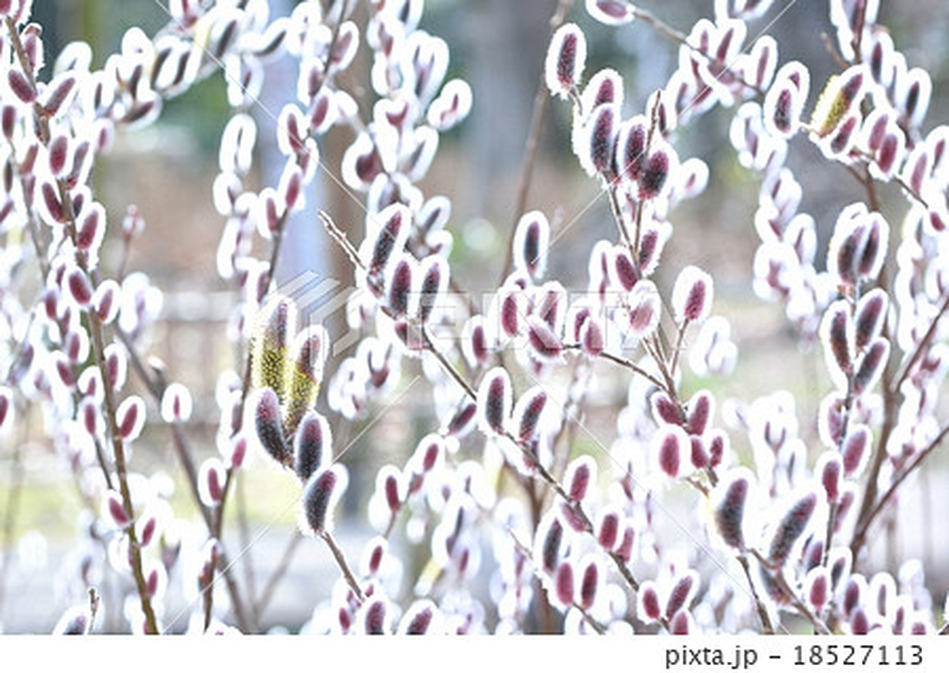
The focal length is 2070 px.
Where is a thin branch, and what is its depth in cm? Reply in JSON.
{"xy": [758, 600], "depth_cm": 65.1}
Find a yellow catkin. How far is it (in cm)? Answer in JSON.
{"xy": [273, 347], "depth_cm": 60.9}
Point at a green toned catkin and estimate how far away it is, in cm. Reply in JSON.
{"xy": [304, 374], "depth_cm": 60.2}
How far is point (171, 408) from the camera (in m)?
0.705
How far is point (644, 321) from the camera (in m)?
0.619
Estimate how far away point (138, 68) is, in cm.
72.5
